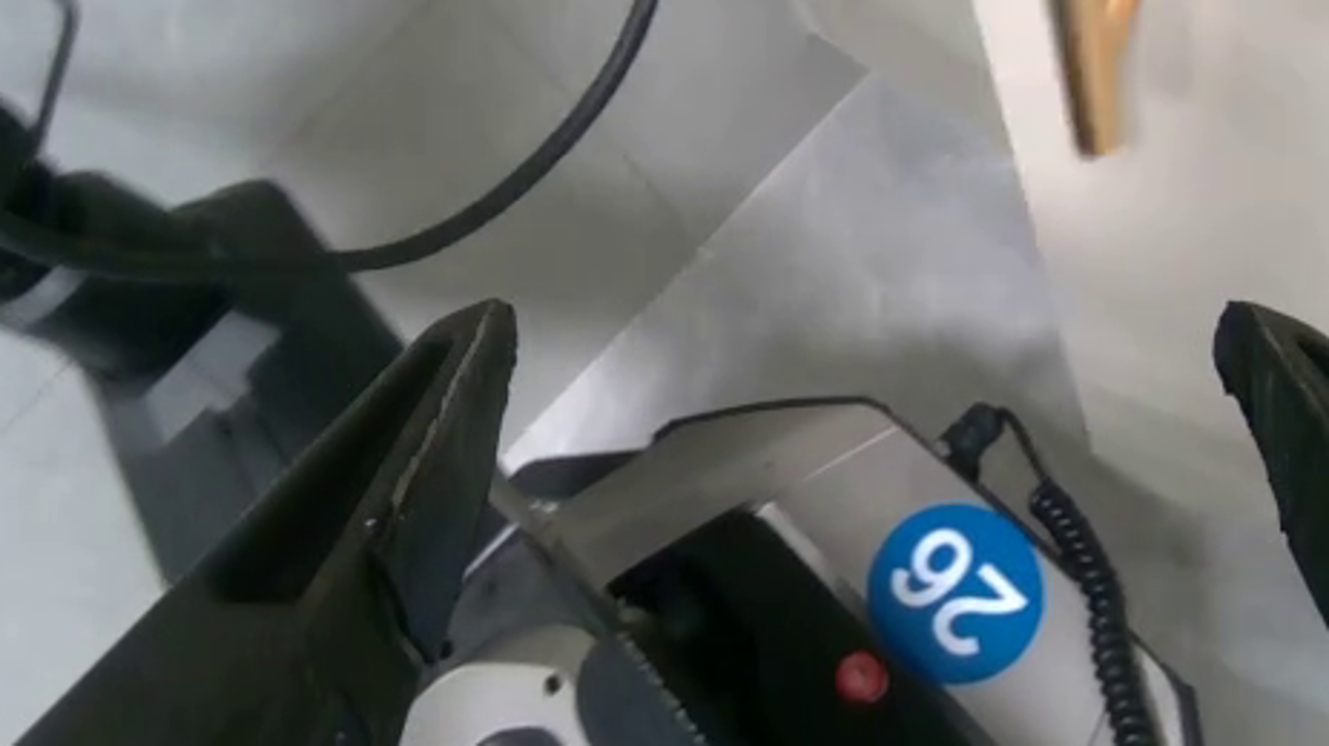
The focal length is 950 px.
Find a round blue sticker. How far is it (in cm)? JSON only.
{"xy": [957, 575], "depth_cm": 72.0}
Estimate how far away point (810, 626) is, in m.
0.732
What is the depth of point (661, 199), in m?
0.909
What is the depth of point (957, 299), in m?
0.852
